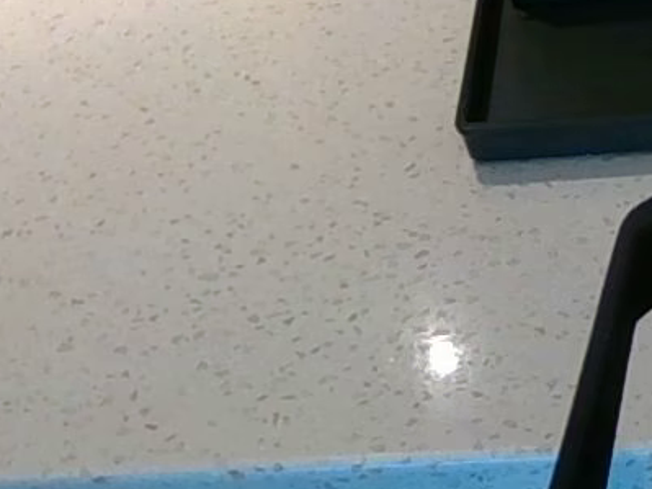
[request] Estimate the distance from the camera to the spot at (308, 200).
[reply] 349mm
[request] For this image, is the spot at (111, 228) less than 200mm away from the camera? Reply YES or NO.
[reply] NO
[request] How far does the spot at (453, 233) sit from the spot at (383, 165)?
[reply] 42mm
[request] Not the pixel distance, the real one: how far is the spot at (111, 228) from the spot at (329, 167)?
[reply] 69mm
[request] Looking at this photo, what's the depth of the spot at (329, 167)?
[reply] 359mm
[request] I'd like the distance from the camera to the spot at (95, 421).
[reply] 305mm
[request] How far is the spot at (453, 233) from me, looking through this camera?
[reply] 323mm
